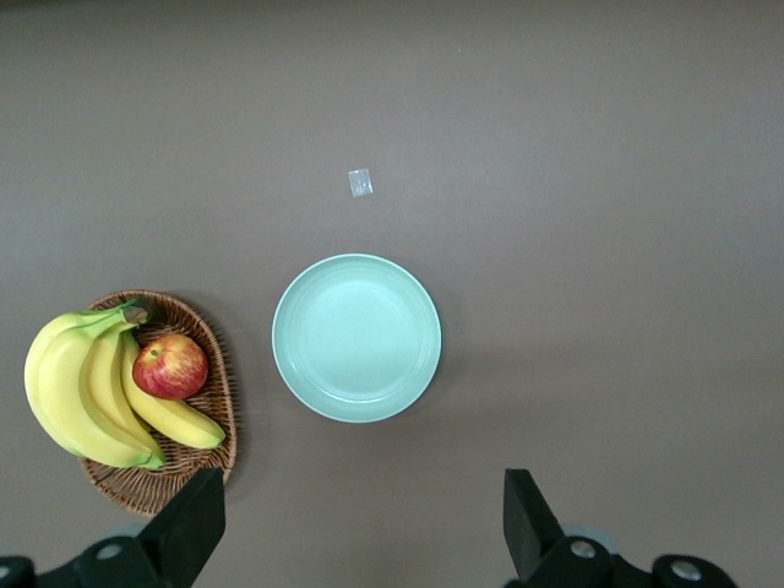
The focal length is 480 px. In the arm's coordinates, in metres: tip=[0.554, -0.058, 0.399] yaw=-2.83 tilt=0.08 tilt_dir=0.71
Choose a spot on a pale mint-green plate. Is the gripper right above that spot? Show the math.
Pale mint-green plate: pixel (355, 325)
Where the gripper would land: (412, 311)
Gap right in the picture ≈ -0.068 m
Gap up in the picture ≈ -0.016 m
Picture right, in the arm's axes = (cos(yaw), sin(yaw)) = (cos(-2.83), sin(-2.83)) = (-0.952, -0.307)
Picture up, in the arm's axes = (-sin(yaw), cos(yaw)) = (0.307, -0.952)
Move = gap right · picture right + gap up · picture up = -0.068 · (-0.952, -0.307) + (-0.016) · (0.307, -0.952) = (0.060, 0.036) m
Goal = tip + move = (0.554, -0.058) + (0.060, 0.036) = (0.614, -0.022) m
Length of the move = √(0.060² + 0.036²) = 0.070 m
Lined up (within 0.02 m)? 0.070 ≥ 0.02, so no
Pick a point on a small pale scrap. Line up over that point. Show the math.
Small pale scrap: pixel (360, 177)
Where the gripper would land: (412, 311)
Gap right in the picture ≈ -0.059 m
Gap up in the picture ≈ 0.158 m
Picture right, in the arm's axes = (cos(yaw), sin(yaw)) = (cos(-2.83), sin(-2.83)) = (-0.952, -0.307)
Picture up, in the arm's axes = (-sin(yaw), cos(yaw)) = (0.307, -0.952)
Move = gap right · picture right + gap up · picture up = -0.059 · (-0.952, -0.307) + 0.158 · (0.307, -0.952) = (0.105, -0.132) m
Goal = tip + move = (0.554, -0.058) + (0.105, -0.132) = (0.659, -0.190) m
Length of the move = √(0.105² + (-0.132)²) = 0.169 m
Lined up before moving (within 0.02 m)? 0.169 ≥ 0.02, so no
